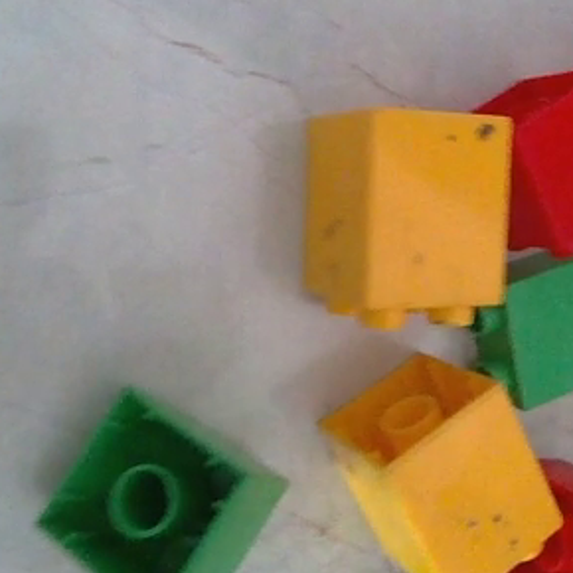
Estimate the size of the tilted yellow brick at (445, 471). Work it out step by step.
Real span ~ 4.8 cm
Endpoints: (383, 379), (510, 569)
Apparent span = sqrt((510 - 383)**2 + (569 - 379)**2) = 229 px
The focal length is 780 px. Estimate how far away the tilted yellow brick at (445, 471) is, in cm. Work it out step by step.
Distance = focal length * real span / apparent span = 780 * 4.8 / 229 = 16.3 cm
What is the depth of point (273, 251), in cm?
17.2
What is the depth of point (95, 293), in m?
0.158
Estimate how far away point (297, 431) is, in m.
0.177
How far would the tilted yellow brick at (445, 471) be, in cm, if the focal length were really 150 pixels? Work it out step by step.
Distance = focal length * real span / apparent span = 150 * 4.8 / 229 = 3.1 cm
